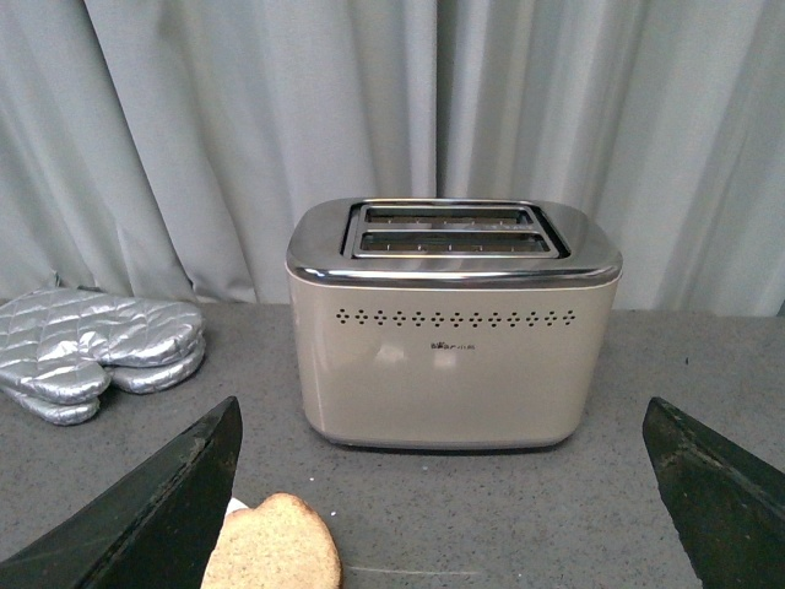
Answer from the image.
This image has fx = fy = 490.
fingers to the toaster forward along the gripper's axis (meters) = 0.214
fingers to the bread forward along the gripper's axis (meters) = 0.121
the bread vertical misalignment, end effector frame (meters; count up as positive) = -0.232
